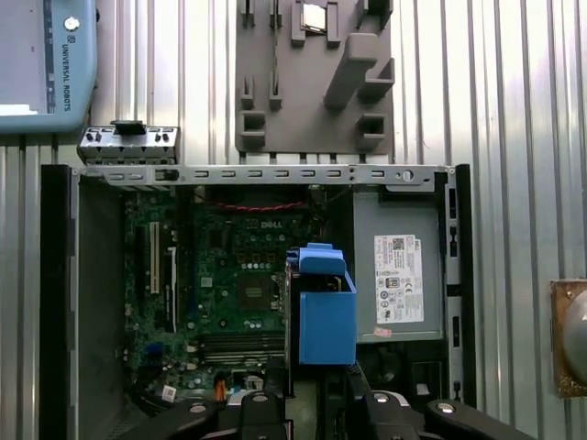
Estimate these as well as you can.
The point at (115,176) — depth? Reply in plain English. Roughly 29.3 centimeters.
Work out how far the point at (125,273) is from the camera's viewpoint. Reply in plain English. The depth is 44.1 centimeters.
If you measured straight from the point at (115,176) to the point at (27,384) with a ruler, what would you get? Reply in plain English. Roughly 33.8 centimeters in a straight line.
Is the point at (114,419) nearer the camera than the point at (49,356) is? No
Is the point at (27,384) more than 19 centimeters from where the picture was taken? Yes
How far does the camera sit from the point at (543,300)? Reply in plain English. 49.3 centimeters, roughly.
